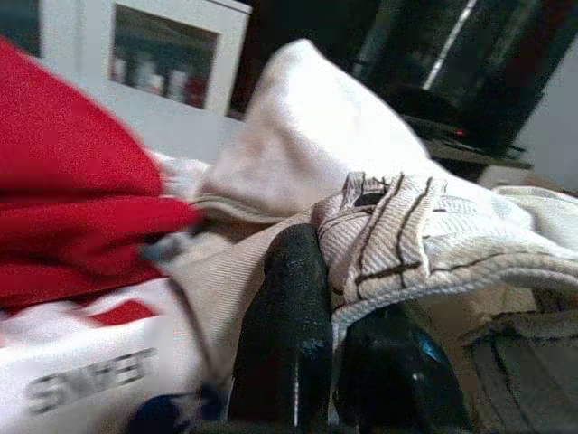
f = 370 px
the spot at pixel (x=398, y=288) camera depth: 0.06 m
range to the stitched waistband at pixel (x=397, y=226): 0.07 m
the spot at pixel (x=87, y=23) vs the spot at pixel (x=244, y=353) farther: the spot at pixel (x=87, y=23)
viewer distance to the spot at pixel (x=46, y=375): 0.10 m
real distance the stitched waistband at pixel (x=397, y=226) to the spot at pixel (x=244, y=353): 0.04 m
